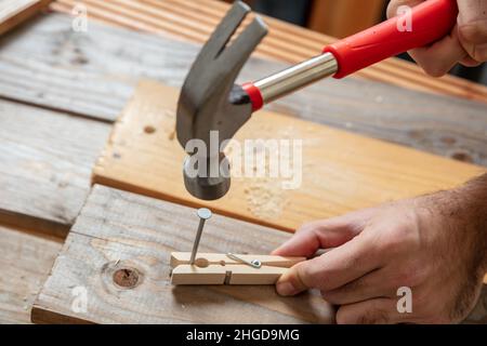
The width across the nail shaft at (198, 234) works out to 3 mm.
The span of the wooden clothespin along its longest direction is 72 mm.
